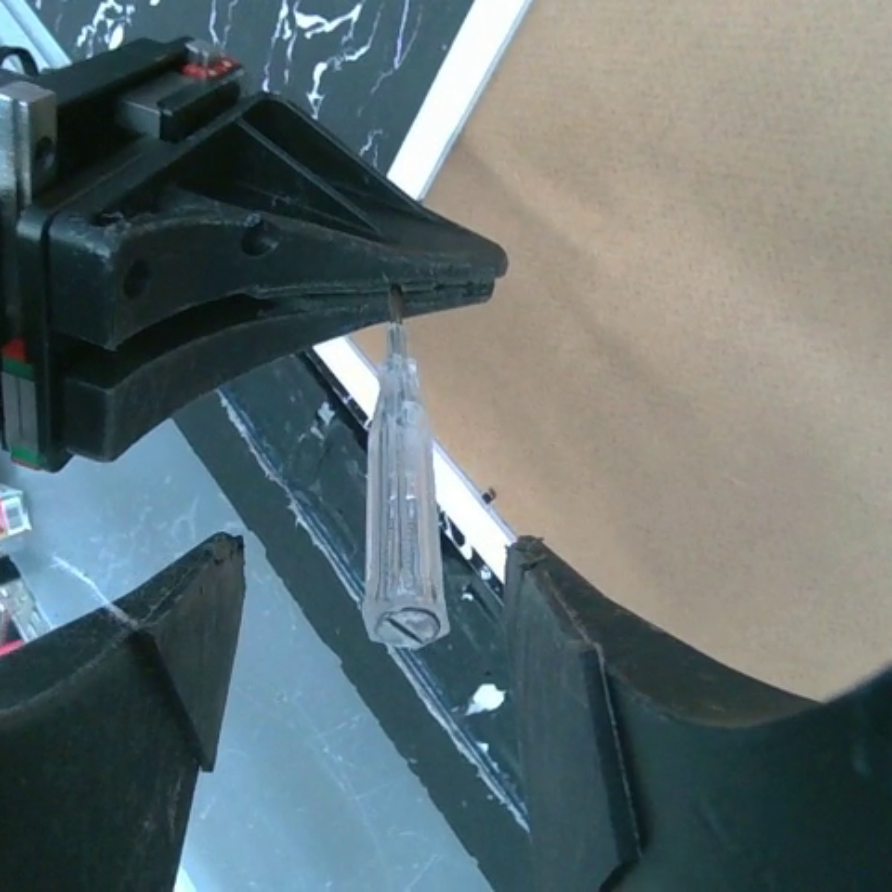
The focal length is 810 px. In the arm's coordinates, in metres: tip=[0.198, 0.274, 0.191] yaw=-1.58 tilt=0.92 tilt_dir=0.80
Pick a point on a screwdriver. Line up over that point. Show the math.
Screwdriver: at (402, 603)
Where the gripper would land: (715, 407)
Offset right in the image ≈ 0.022 m, ignoring height (the point only appears left of the landing spot because of the viewpoint)
Offset up in the image ≈ 0.002 m
Image right, in the arm's axes = (cos(yaw), sin(yaw)) = (cos(-1.58), sin(-1.58)) = (-0.009, -1.000)
Image up, in the arm's axes = (-sin(yaw), cos(yaw)) = (1.000, -0.009)
Move = offset right × image right + offset up × image up = 0.022 × (-0.009, -1.000) + 0.002 × (1.000, -0.009) = (0.002, -0.022) m
Target = tip + move = (0.198, 0.274) + (0.002, -0.022) = (0.200, 0.252) m
Length of the move = √(0.002² + (-0.022)²) = 0.022 m
Lined up to begin with (within 0.02 m)? 0.022 ≥ 0.02, so no
